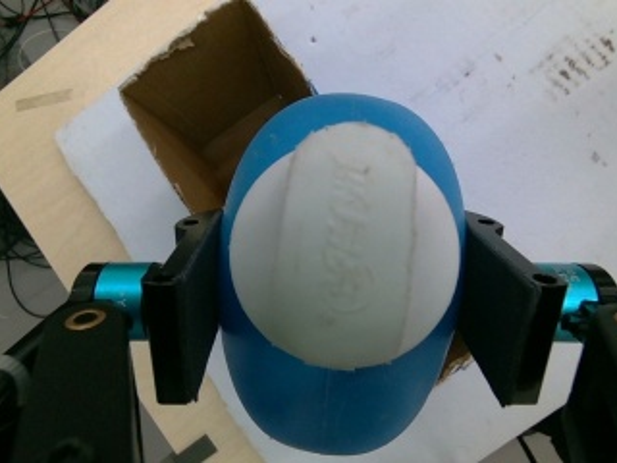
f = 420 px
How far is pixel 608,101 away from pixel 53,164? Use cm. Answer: 55.8 cm
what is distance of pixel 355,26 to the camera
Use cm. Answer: 40.5 cm
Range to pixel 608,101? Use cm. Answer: 38.4 cm
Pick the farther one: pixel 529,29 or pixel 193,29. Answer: pixel 529,29
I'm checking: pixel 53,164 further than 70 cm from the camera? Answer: no
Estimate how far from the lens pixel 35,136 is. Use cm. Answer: 45.2 cm
